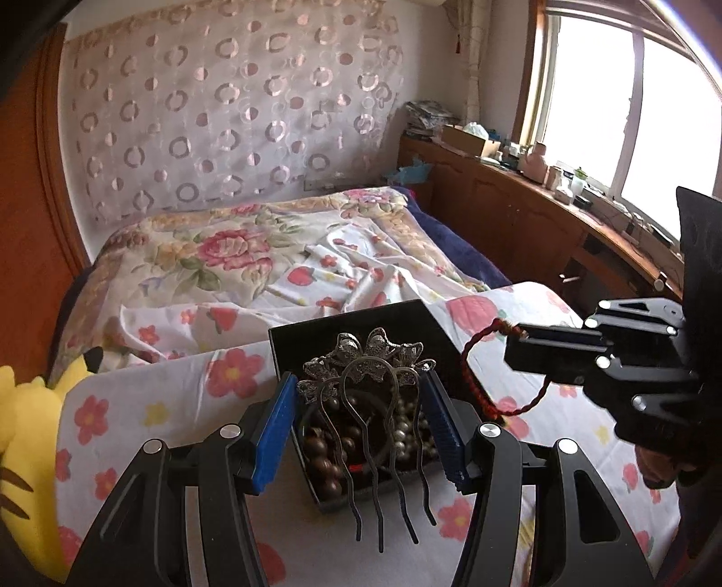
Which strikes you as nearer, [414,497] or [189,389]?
[414,497]

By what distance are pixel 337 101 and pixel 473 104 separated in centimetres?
96.9

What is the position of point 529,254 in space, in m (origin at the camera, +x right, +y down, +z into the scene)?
(0.874, -0.271, 1.222)

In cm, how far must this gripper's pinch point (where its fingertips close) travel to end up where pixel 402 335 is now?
11.1

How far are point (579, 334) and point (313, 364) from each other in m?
0.131

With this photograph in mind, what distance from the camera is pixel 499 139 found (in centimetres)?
146.9

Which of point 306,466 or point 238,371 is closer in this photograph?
point 306,466

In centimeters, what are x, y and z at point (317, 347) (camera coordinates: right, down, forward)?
(-3.3, 3.1, 21.2)

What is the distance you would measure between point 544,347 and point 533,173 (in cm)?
165.4

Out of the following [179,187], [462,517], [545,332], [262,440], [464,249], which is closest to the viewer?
[262,440]

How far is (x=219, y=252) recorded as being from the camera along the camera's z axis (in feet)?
2.711

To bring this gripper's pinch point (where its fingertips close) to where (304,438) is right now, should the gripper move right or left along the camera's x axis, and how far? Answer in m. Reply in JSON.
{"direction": "left", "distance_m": 0.031}

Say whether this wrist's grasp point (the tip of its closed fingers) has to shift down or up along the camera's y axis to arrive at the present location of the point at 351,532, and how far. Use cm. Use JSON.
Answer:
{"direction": "down", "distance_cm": 11.6}

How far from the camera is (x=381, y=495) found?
6.43 inches

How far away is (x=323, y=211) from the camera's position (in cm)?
112.2

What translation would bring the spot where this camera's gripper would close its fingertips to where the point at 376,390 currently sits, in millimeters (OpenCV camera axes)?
(12, 29, 74)

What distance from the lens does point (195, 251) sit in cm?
81.2

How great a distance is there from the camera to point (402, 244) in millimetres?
945

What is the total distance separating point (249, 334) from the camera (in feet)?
1.746

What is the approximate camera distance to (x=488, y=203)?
1379mm

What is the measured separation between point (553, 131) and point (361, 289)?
5.921ft

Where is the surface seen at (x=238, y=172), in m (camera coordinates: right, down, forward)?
(-0.811, -0.893, 1.557)

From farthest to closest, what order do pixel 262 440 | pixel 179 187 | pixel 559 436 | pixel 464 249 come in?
pixel 179 187, pixel 464 249, pixel 559 436, pixel 262 440

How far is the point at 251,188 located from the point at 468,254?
1488 millimetres

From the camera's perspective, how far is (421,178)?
166.9cm

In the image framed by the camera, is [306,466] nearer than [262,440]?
No

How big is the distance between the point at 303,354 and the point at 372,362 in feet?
0.332
